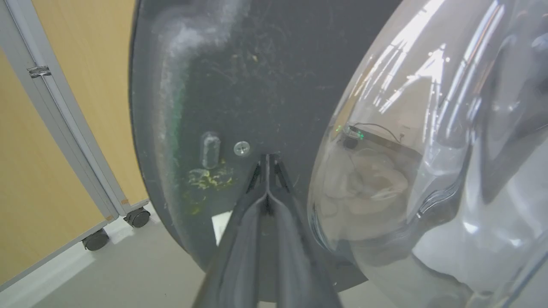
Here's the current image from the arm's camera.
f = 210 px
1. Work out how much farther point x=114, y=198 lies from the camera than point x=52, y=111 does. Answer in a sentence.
I'd say 17.5 cm.
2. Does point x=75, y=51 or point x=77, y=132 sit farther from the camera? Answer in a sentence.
Point x=77, y=132 is the more distant one.
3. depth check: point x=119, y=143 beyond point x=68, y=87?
yes
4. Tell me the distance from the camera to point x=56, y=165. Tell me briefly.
Depth: 51.2 cm.
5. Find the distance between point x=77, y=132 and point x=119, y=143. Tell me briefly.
roughly 9.7 cm
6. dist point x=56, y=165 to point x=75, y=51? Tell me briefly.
Looks like 29.4 cm.
